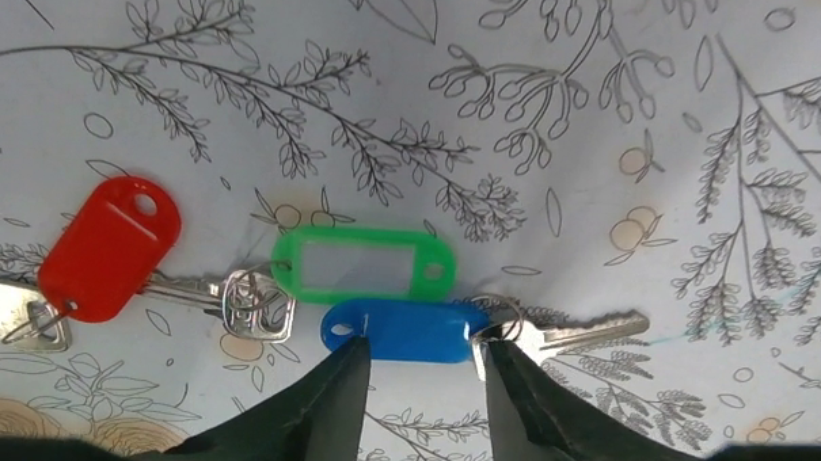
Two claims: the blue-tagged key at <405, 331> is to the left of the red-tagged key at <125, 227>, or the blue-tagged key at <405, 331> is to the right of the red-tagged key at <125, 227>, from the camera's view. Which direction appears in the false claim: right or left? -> left
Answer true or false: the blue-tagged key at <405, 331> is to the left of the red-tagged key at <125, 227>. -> false
